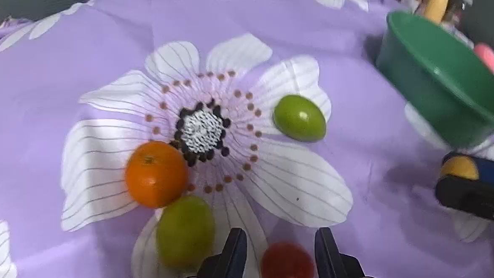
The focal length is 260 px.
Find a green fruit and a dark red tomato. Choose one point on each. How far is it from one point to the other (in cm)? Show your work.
Green fruit: pixel (299, 119), depth ≈ 19.8 cm
Dark red tomato: pixel (287, 268), depth ≈ 13.6 cm
Offset across the image ≈ 9.3 cm
Depth offset = 19.8 − 13.6 = 6.2 cm
Total distance = √(offset across the image² + depth offset²) = √(9.3² + 6.2²) = 11.2 cm
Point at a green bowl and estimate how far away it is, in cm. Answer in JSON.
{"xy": [406, 56], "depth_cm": 21.6}
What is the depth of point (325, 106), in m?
0.231
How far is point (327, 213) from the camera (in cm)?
18.5
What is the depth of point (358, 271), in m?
0.086
